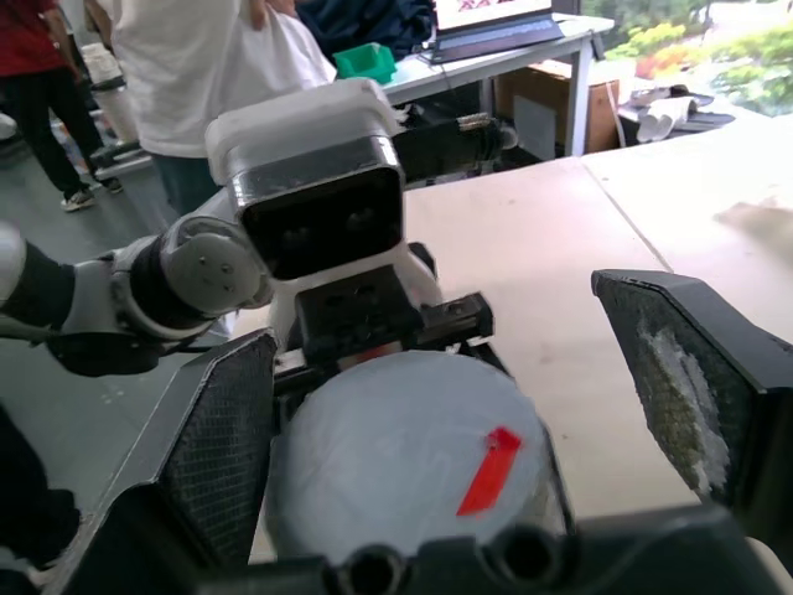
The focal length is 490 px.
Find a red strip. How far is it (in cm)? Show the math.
Location: (486, 489)
Edges: (474, 513), (509, 430)
Size in pixels = √((509 - 474)² + (513 - 430)²) = 90 px
True size ≈ 1.5 cm
Distance = focal length × true size / size in pixels = 490 × 1.5 / 90 = 8.2 cm
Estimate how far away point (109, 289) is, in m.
0.281
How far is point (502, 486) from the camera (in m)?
0.078
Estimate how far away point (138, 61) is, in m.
0.963
